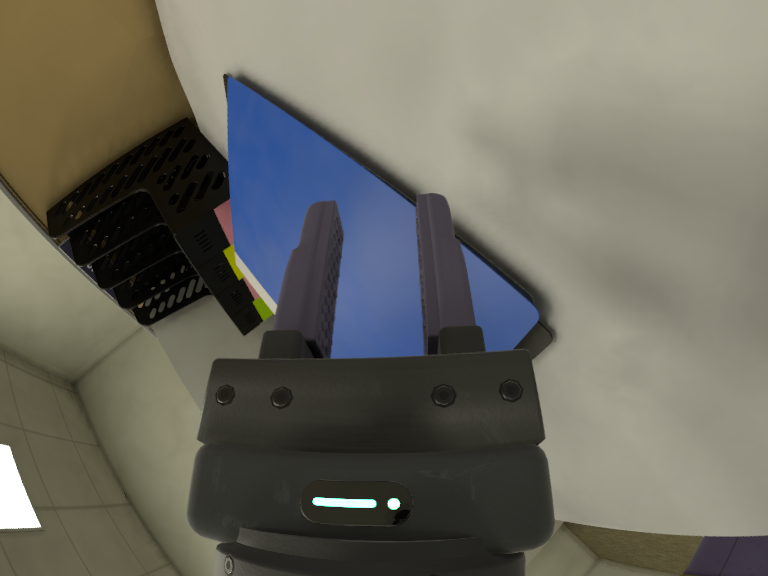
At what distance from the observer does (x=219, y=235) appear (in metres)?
0.466

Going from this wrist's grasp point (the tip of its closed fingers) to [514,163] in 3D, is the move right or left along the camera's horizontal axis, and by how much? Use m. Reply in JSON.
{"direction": "right", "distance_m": 0.052}

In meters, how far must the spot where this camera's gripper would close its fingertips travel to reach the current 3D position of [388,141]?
0.072

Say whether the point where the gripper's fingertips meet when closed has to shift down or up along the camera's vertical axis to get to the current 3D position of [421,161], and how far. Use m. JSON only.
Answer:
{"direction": "up", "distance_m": 0.036}

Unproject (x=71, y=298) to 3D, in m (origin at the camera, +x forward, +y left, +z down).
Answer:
(2.083, 2.396, 0.080)

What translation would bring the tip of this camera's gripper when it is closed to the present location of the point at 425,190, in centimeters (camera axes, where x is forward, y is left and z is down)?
(5.5, -2.3, -2.4)

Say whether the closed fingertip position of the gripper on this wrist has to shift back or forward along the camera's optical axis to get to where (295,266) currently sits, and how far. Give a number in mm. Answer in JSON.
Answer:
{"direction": "back", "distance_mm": 25}

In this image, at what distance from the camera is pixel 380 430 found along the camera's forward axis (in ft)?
0.205

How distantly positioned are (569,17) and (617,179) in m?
0.053

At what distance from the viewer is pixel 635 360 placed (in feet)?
0.431

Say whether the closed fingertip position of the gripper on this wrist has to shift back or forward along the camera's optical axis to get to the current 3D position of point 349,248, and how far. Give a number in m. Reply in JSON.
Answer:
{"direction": "forward", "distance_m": 0.114}

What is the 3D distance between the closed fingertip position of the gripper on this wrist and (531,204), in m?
0.061

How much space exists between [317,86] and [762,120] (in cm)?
21.4

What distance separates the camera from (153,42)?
390 millimetres

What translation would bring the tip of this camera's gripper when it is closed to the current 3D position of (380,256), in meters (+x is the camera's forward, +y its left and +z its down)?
(0.094, 0.000, 0.007)

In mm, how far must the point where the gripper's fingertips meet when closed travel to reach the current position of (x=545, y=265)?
76

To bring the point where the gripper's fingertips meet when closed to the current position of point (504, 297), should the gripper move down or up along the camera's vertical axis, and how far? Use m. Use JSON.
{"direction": "down", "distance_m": 0.031}

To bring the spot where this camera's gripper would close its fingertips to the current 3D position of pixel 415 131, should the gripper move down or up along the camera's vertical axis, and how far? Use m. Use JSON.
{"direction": "up", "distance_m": 0.047}

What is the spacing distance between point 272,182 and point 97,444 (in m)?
3.557

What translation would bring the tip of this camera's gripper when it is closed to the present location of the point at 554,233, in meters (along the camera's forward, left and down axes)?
(0.005, -0.070, 0.004)
